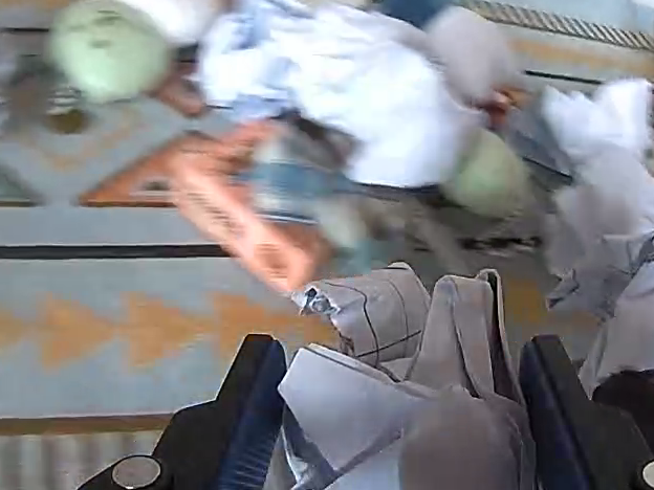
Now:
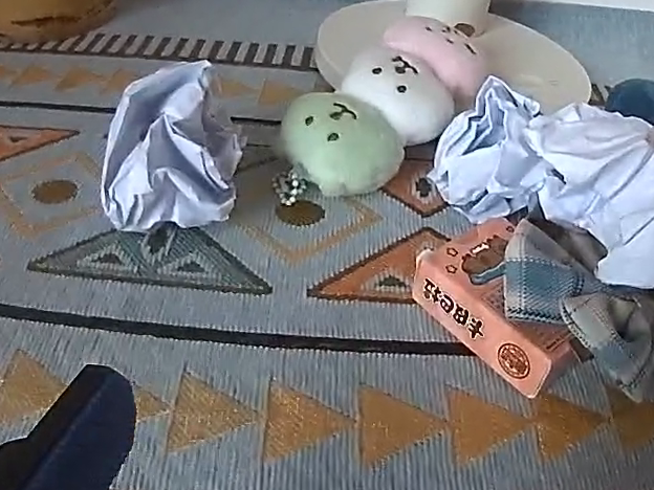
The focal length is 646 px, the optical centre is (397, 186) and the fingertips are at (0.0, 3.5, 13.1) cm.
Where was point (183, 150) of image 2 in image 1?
out of view
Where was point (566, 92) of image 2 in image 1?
out of view
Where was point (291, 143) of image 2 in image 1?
[59, 53]
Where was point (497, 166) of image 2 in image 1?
[258, 68]
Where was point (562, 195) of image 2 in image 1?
[318, 95]
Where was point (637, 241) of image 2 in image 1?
[393, 141]
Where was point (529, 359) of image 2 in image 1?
[285, 259]
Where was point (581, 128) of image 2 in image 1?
[336, 29]
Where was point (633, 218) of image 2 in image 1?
[388, 118]
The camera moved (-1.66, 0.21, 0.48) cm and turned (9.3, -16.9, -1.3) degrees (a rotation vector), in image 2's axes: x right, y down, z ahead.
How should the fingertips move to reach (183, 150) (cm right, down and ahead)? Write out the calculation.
Same point in image 1: out of view, so can't triangulate
Depth by eye ~ 20.7 cm
Right of the camera ~ -7.1 cm
Down from the camera ~ -1.2 cm
From the fingertips = (right, down, depth) - fingertips = (-7.1, -1.2, 20.7) - (0.0, 3.5, 13.1) = (-7.1, -4.7, 7.6) cm
Is that point where the fingertips would close? no
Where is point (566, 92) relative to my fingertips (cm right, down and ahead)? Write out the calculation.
Same point in image 1: out of view, so can't triangulate
Depth by eye ~ 34.1 cm
Right of the camera ~ 9.2 cm
Down from the camera ~ -5.1 cm
From the fingertips = (right, down, depth) - fingertips = (9.2, -5.1, 34.1) - (0.0, 3.5, 13.1) = (9.2, -8.6, 21.0) cm
Is that point where the fingertips would close? no
